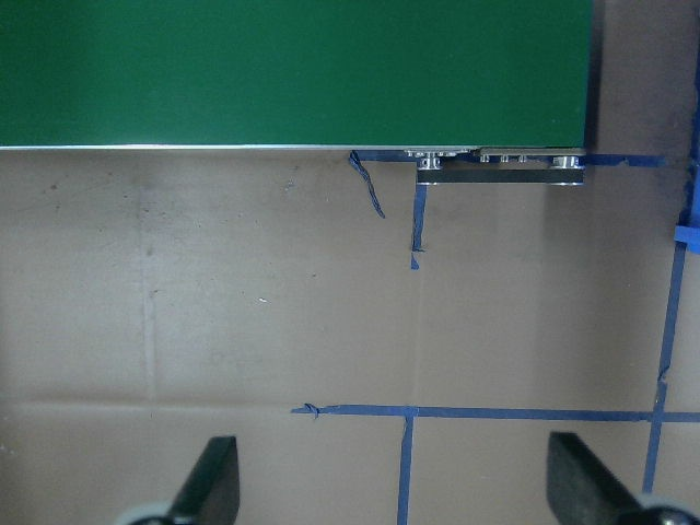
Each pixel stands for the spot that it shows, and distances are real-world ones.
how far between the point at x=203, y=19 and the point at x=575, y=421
18.8 inches

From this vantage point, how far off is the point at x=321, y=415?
19.4 inches

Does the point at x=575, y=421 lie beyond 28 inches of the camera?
No

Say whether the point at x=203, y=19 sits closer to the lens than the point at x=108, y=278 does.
Yes

